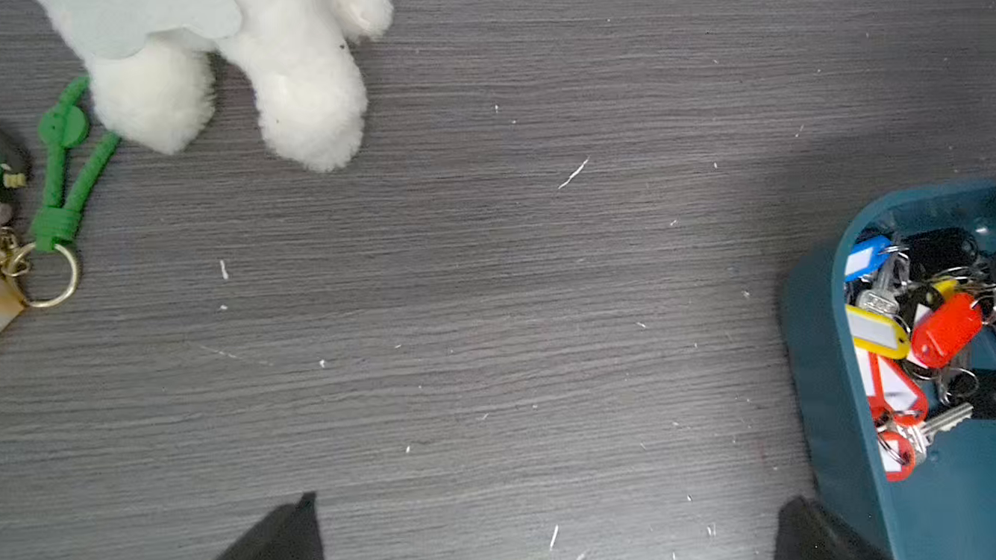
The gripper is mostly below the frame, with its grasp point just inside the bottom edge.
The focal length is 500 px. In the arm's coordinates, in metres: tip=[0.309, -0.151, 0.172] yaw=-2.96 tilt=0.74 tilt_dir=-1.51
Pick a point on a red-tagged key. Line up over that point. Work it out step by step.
Red-tagged key: pixel (946, 331)
Going straight down, the gripper lands at: (503, 453)
Offset right in the image ≈ 0.232 m
Offset up in the image ≈ 0.054 m
Image right, in the arm's axes = (cos(yaw), sin(yaw)) = (cos(-2.96), sin(-2.96)) = (-0.984, -0.181)
Image up, in the arm's axes = (-sin(yaw), cos(yaw)) = (0.181, -0.984)
Move = offset right × image right + offset up × image up = 0.232 × (-0.984, -0.181) + 0.054 × (0.181, -0.984) = (-0.219, -0.095) m
Goal = tip + move = (0.309, -0.151) + (-0.219, -0.095) = (0.090, -0.246) m
Length of the move = √((-0.219)² + (-0.095)²) = 0.239 m
Lined up to begin with (within 0.02 m)? 0.239 ≥ 0.02, so no
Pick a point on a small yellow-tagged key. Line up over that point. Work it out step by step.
Small yellow-tagged key: pixel (881, 337)
Going straight down, the gripper lands at: (503, 453)
Offset right in the image ≈ 0.198 m
Offset up in the image ≈ 0.052 m
Image right, in the arm's axes = (cos(yaw), sin(yaw)) = (cos(-2.96), sin(-2.96)) = (-0.984, -0.181)
Image up, in the arm's axes = (-sin(yaw), cos(yaw)) = (0.181, -0.984)
Move = offset right × image right + offset up × image up = 0.198 × (-0.984, -0.181) + 0.052 × (0.181, -0.984) = (-0.185, -0.087) m
Goal = tip + move = (0.309, -0.151) + (-0.185, -0.087) = (0.124, -0.238) m
Length of the move = √((-0.185)² + (-0.087)²) = 0.204 m
Lined up to begin with (within 0.02 m)? 0.204 ≥ 0.02, so no
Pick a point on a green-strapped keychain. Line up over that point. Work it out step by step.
Green-strapped keychain: pixel (66, 123)
Going straight down, the gripper lands at: (503, 453)
Offset right in the image ≈ -0.229 m
Offset up in the image ≈ 0.155 m
Image right, in the arm's axes = (cos(yaw), sin(yaw)) = (cos(-2.96), sin(-2.96)) = (-0.984, -0.181)
Image up, in the arm's axes = (-sin(yaw), cos(yaw)) = (0.181, -0.984)
Move = offset right × image right + offset up × image up = -0.229 × (-0.984, -0.181) + 0.155 × (0.181, -0.984) = (0.253, -0.111) m
Goal = tip + move = (0.309, -0.151) + (0.253, -0.111) = (0.562, -0.262) m
Length of the move = √(0.253² + (-0.111)²) = 0.276 m
Lined up to begin with (within 0.02 m)? 0.276 ≥ 0.02, so no
